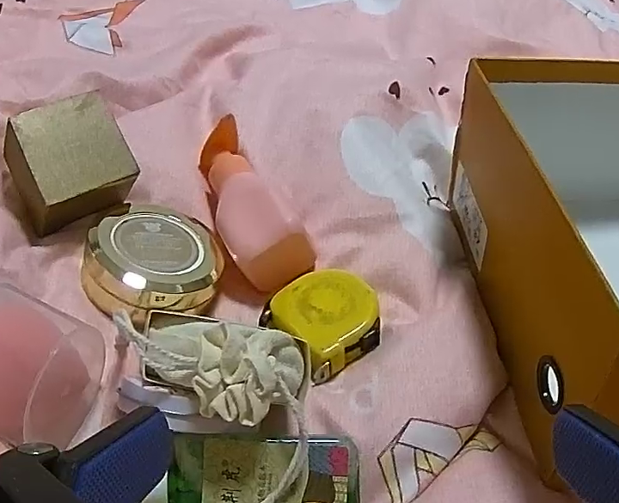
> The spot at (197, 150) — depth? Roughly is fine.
The spot at (197, 150) sits about 16 in away.
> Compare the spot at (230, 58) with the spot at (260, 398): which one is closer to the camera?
The spot at (260, 398) is closer to the camera.
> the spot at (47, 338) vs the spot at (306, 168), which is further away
The spot at (306, 168) is further.
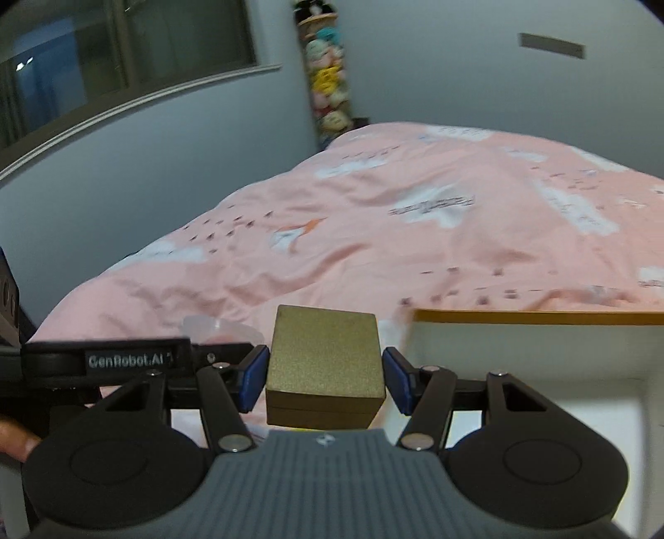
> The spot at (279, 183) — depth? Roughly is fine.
The spot at (279, 183) sits about 30 in away.
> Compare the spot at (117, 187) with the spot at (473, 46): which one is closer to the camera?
The spot at (117, 187) is closer to the camera.
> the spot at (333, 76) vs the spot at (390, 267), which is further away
The spot at (333, 76) is further.
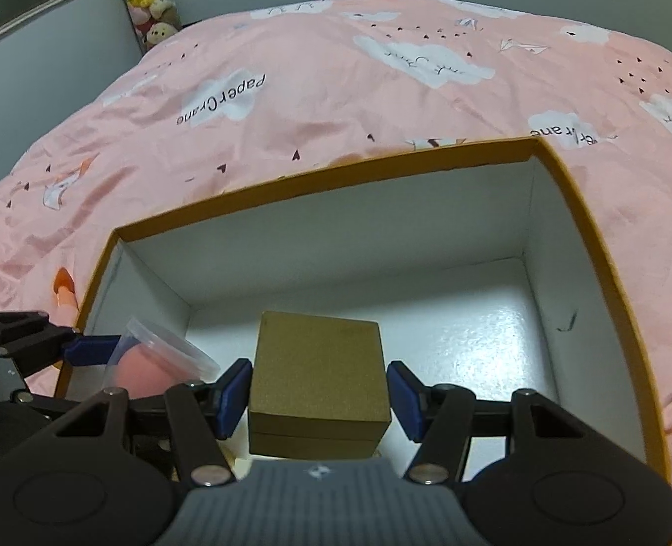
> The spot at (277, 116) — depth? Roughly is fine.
The spot at (277, 116) sits about 18 in away.
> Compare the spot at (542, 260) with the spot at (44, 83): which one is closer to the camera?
The spot at (542, 260) is closer to the camera.
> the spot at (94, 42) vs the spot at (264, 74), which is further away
The spot at (94, 42) is further.
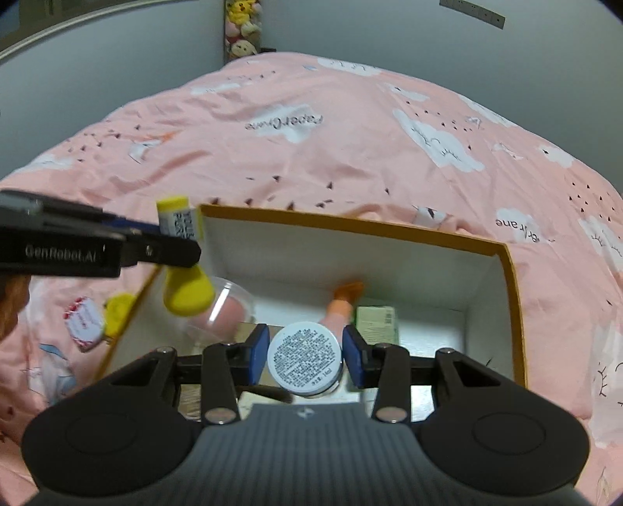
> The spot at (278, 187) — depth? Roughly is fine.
The spot at (278, 187) sits about 16 in away.
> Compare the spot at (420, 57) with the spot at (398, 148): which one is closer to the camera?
The spot at (398, 148) is closer to the camera.
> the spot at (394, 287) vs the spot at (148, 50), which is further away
The spot at (148, 50) is further.
